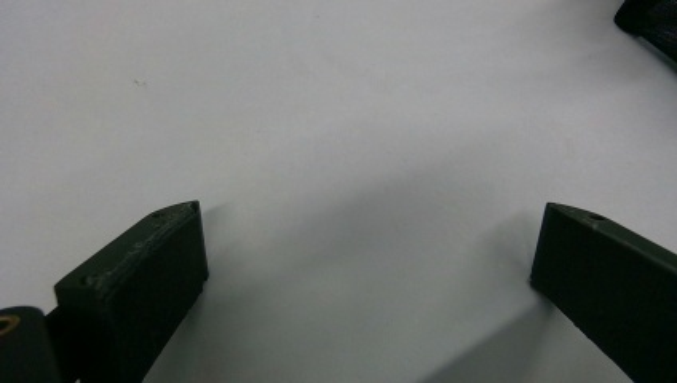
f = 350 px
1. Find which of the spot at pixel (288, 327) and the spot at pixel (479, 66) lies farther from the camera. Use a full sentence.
When the spot at pixel (288, 327) and the spot at pixel (479, 66) are compared by camera distance, the farther is the spot at pixel (479, 66).
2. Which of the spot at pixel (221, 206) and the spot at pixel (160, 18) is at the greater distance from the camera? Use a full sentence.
Of the spot at pixel (221, 206) and the spot at pixel (160, 18), the camera is farther from the spot at pixel (160, 18).
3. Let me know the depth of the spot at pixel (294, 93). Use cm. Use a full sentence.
The estimated depth of the spot at pixel (294, 93) from the camera is 13.4 centimetres.
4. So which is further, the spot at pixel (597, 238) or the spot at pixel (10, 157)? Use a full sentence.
Of the spot at pixel (597, 238) and the spot at pixel (10, 157), the more remote from the camera is the spot at pixel (10, 157).
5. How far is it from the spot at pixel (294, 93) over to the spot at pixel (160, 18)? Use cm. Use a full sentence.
The segment joining the spot at pixel (294, 93) and the spot at pixel (160, 18) has a length of 7.9 centimetres.
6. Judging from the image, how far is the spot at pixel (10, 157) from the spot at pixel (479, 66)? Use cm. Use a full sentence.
The straight-line distance between the spot at pixel (10, 157) and the spot at pixel (479, 66) is 17.9 centimetres.
